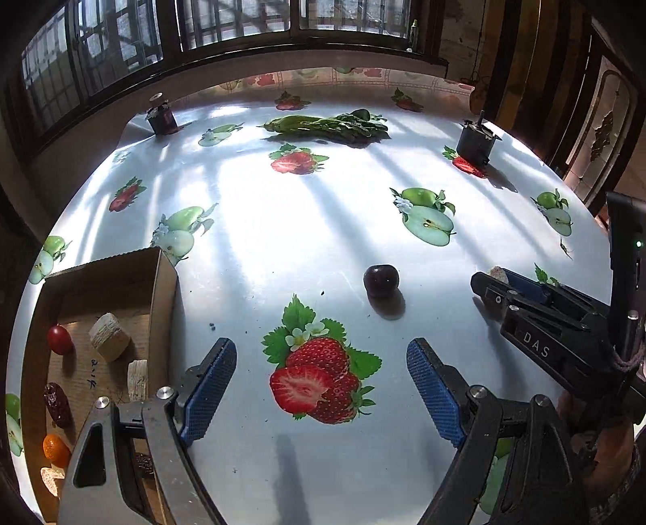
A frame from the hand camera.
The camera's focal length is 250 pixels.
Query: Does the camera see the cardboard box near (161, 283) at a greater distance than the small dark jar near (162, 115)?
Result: no
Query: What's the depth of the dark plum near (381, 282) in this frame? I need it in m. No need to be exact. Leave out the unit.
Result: 0.18
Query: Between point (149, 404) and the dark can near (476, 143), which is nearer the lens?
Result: point (149, 404)
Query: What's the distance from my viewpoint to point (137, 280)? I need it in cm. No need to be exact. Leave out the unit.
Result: 18
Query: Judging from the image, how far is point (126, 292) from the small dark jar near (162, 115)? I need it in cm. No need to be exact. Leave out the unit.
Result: 44
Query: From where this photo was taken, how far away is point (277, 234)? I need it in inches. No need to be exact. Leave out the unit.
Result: 9
